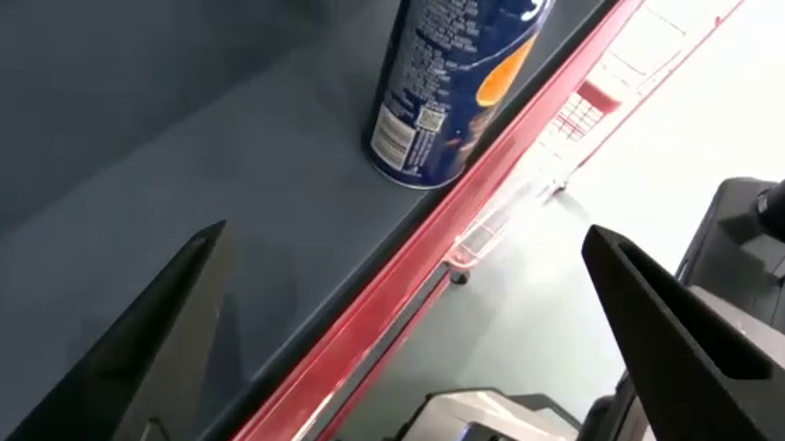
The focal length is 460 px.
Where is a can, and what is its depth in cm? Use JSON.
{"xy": [463, 39], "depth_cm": 19.0}
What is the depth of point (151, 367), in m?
0.080
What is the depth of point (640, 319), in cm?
10.1
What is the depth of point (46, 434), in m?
0.068
